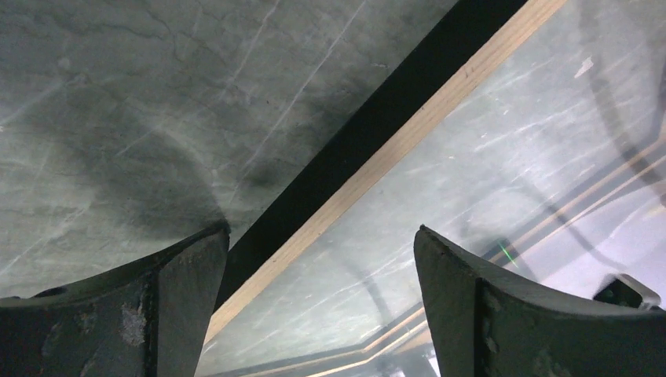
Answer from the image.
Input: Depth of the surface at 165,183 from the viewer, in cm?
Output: 11.8cm
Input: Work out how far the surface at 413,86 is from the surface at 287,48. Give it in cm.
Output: 4.8cm
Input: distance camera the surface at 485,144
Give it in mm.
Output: 195mm
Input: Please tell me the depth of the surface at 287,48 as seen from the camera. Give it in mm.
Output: 100mm
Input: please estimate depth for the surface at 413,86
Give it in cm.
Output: 12.1cm
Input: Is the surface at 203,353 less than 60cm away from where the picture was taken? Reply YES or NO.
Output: YES
